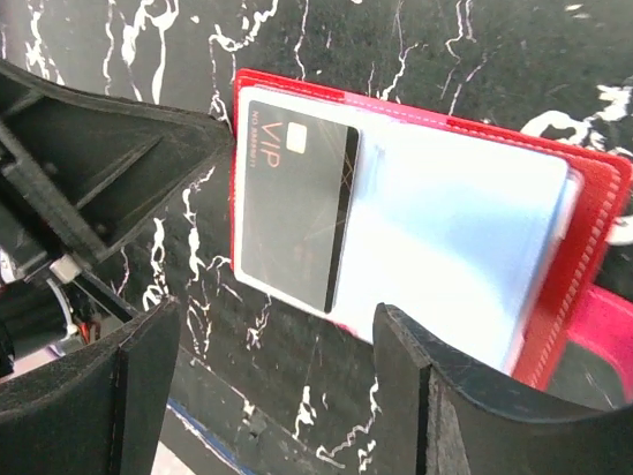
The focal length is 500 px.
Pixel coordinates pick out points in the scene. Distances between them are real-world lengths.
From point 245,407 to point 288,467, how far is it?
0.045 metres

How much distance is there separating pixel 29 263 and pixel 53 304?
25.1cm

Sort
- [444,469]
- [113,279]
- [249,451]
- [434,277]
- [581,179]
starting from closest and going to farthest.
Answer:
1. [444,469]
2. [581,179]
3. [434,277]
4. [249,451]
5. [113,279]

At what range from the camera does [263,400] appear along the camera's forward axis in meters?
0.296

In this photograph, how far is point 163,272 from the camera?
0.320 m

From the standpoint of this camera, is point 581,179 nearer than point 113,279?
Yes

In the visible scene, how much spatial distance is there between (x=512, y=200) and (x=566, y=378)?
70mm

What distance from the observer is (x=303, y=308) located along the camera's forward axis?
233 millimetres

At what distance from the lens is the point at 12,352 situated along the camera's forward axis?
0.370 meters

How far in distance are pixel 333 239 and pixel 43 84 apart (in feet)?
0.400

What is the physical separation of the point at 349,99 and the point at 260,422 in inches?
8.22

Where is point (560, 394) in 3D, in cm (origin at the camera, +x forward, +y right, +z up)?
(18.0, 8.8, -5.7)

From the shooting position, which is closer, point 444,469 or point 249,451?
point 444,469

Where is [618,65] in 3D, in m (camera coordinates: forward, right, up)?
(0.141, 0.083, 0.047)

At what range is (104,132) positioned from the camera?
0.640ft

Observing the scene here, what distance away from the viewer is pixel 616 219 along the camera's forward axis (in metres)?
0.150

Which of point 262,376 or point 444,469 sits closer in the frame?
point 444,469

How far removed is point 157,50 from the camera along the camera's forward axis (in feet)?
0.835

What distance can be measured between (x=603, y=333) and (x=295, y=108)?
0.135m

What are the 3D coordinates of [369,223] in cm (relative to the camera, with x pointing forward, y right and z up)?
(19.6, 2.0, 0.5)

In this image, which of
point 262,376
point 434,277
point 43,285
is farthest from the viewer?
point 43,285

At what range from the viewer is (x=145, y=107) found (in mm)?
202

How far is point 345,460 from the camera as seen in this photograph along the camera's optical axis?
0.874 feet
